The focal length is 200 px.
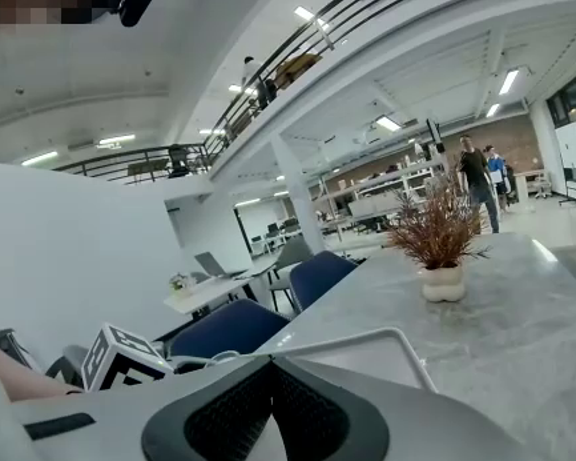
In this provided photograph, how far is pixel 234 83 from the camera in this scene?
5.005 meters

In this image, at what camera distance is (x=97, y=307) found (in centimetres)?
177.4

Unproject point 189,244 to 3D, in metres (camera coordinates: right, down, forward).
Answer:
(-2.495, 0.317, 4.769)

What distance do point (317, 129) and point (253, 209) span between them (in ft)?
11.689

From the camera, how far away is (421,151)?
85.71 inches

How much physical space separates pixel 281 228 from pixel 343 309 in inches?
258.31

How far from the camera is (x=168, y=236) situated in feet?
8.758

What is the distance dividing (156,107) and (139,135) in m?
1.217

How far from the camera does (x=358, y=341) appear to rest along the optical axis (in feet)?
1.060

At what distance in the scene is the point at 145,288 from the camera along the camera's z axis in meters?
2.294

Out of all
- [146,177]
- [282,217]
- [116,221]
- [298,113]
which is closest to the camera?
[116,221]

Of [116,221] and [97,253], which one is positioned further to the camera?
[116,221]

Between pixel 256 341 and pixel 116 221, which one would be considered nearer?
pixel 256 341

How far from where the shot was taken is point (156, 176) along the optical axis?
13.709 feet

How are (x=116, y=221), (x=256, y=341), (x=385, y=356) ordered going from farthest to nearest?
(x=116, y=221) → (x=256, y=341) → (x=385, y=356)

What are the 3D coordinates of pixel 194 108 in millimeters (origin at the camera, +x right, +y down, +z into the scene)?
(-2385, -3298, 4713)

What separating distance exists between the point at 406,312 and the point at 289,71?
3837 millimetres

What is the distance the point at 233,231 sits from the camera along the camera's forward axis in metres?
5.803

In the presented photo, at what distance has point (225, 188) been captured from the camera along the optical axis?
512.6 cm

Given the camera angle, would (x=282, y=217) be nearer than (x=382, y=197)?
No

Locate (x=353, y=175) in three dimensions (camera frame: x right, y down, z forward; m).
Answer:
(2.285, -1.958, 6.971)

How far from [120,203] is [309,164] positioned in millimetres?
4947

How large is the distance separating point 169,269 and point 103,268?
0.914 meters
